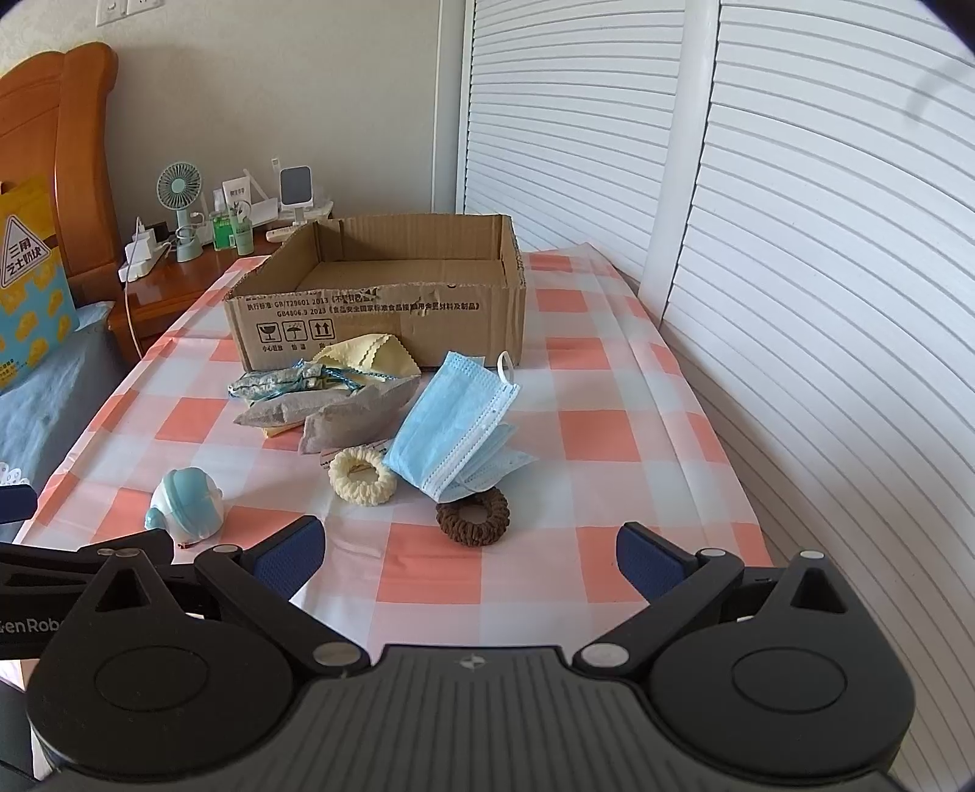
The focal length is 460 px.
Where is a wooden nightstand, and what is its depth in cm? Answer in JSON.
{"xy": [160, 295], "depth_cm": 64.5}
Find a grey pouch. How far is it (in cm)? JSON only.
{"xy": [350, 421], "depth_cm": 28.6}
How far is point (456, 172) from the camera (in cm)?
107.5
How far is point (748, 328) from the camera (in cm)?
40.4
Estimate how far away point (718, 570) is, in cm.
7.9
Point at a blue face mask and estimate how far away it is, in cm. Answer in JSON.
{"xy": [448, 449], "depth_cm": 26.6}
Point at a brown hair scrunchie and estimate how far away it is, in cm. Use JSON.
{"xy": [475, 534], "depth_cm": 25.1}
